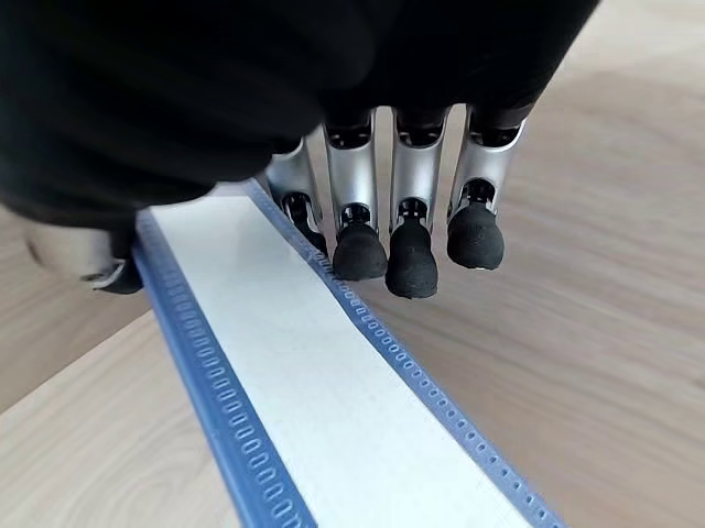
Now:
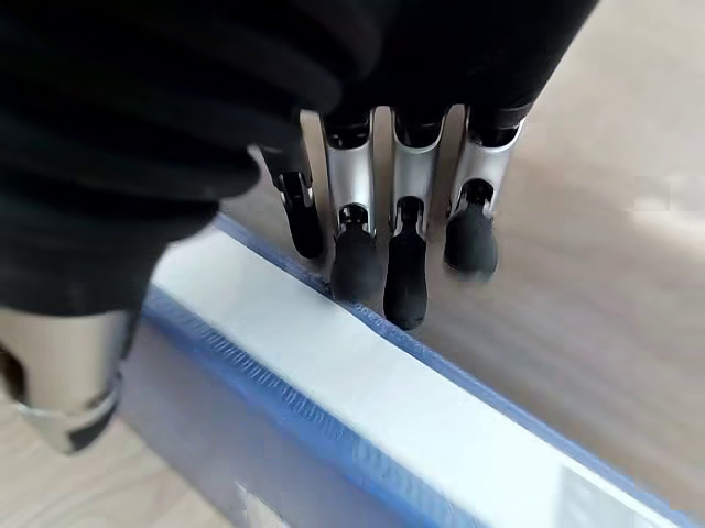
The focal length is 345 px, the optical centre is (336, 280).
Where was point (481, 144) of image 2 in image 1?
on the gripper
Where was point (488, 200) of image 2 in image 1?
on the gripper
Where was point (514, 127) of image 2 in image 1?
on the gripper
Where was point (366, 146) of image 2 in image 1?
on the gripper
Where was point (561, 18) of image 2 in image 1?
on the gripper
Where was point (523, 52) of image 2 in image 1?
on the gripper
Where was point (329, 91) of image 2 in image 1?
on the gripper
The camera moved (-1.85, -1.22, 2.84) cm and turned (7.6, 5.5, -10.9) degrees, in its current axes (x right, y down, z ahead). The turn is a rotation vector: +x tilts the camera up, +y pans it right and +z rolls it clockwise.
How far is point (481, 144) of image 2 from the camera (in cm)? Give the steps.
Match in image 1: it moves with the camera, so can't triangulate
Depth ~ 10.4 cm
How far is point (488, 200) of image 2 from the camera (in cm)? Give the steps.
Match in image 1: it moves with the camera, so can't triangulate
Depth ~ 11.6 cm
